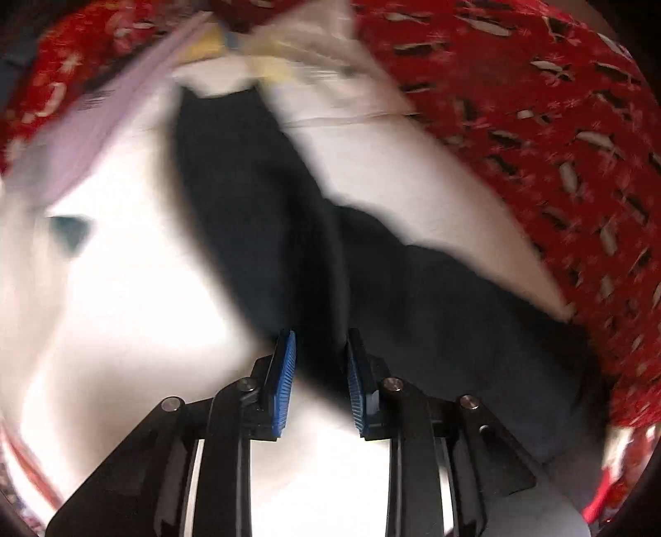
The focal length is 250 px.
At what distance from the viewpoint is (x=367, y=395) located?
0.250 feet

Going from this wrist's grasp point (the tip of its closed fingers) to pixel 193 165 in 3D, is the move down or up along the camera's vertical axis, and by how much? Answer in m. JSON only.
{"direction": "up", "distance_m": 0.124}

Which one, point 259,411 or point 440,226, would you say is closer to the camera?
point 259,411

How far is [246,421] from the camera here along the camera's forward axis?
0.067 meters

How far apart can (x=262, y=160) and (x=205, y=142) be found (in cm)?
6.1

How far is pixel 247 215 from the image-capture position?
173 millimetres

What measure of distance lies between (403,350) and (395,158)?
188 millimetres

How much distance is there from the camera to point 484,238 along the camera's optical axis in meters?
0.232

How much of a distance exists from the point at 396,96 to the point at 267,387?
0.323 metres

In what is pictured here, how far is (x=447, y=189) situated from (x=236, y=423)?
0.274m

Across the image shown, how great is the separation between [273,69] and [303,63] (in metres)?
0.038

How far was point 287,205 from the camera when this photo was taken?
0.178 meters

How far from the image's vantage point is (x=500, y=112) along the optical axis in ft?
0.598

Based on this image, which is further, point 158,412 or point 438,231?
point 438,231

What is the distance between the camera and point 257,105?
0.687 feet

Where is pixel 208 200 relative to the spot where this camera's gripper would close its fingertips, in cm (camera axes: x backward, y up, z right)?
(-4.4, 8.9, -8.5)

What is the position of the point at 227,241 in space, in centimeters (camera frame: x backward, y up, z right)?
(-16.7, 2.1, -6.5)

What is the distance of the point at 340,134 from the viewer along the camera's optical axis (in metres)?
0.234

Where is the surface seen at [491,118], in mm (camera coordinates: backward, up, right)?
(-195, 168, 186)

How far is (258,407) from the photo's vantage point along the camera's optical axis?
0.073 metres

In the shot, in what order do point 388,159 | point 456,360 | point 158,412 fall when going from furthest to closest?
point 388,159 > point 456,360 > point 158,412

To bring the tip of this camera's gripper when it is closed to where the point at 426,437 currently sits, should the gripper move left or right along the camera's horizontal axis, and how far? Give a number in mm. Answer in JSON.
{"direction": "right", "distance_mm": 29}

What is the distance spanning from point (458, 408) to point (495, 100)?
0.286 m

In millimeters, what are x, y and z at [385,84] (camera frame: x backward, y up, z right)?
(-243, 229, 78)

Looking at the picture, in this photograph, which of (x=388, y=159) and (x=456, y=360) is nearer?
(x=456, y=360)

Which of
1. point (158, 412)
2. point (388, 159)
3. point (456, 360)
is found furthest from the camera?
point (388, 159)

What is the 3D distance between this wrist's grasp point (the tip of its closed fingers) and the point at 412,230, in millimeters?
140
